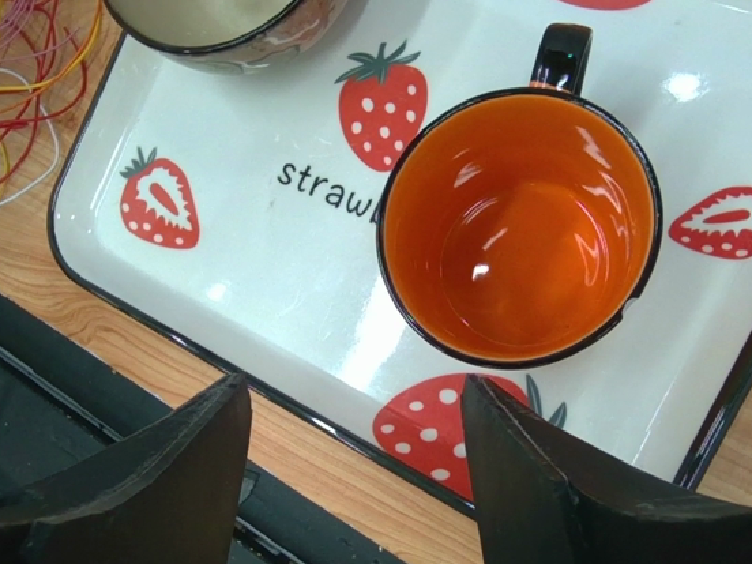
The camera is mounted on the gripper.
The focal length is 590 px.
how wide the orange mug is (inches)?
Answer:
3.5
The orange mug @ (518, 218) is how far from the strawberry-print tray @ (213, 230) (inches)?
Answer:
6.3
Which of the strawberry-print tray and the orange mug is at the front, depth-wise?
Answer:
orange mug
